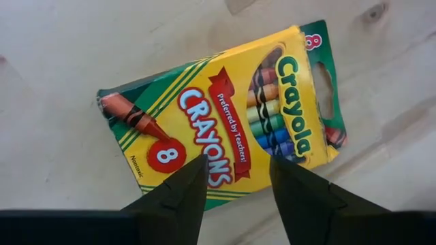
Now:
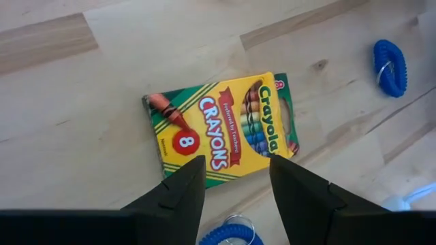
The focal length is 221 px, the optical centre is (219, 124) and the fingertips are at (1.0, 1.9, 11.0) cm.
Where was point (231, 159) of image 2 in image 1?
[235, 171]
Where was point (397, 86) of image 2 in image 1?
out of view
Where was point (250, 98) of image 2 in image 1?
[262, 80]
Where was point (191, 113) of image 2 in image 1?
[168, 116]
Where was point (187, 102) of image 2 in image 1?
[160, 101]
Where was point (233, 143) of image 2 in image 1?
[237, 150]
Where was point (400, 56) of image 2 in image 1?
out of view
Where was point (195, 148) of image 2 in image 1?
[180, 162]
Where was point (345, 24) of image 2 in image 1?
out of view
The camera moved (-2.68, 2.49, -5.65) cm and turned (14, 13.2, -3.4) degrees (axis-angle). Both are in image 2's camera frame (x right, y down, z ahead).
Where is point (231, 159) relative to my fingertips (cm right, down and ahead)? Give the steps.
In image 1: (235, 171)
Lens distortion: small
Corrected for the turn = (235, 171) rotated by (-14, -13.2, 3.4) degrees = (178, 232)
Disparity in y = 232 - 159 = 73 px
Pixels from centre = 232 - 124 = 108 px
Depth = (focal length × move down - pixels from centre × move ahead) / disparity = (221 × 2.49 - 108 × (-5.65)) / 73 = (550.29 - (-610.2)) / 73 = 1160.49 / 73 = 15.9 cm
Right of the camera = (x - centre x) × depth / focal length = (231 - 219) × 15.9 / 221 = 0.9 cm
Down from the camera = (y - centre y) × depth / focal length = (159 - 124) × 15.9 / 221 = 2.5 cm
Offset = (right, down, depth) - fingertips = (0.9, 2.5, 15.9) - (1.0, 1.9, 11.0) = (-0.1, 0.6, 4.9) cm
If I closed now, would that point be between the fingertips? no
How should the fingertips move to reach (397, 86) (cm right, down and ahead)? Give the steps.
In image 1: out of view, so can't triangulate
Estimated depth ≈ 22.6 cm
Right of the camera ≈ 18.4 cm
Down from the camera ≈ -4.0 cm
Offset = (right, down, depth) - fingertips = (18.4, -4.0, 22.6) - (1.0, 1.9, 11.0) = (17.4, -5.9, 11.6) cm
If I closed now, would that point be between the fingertips? no
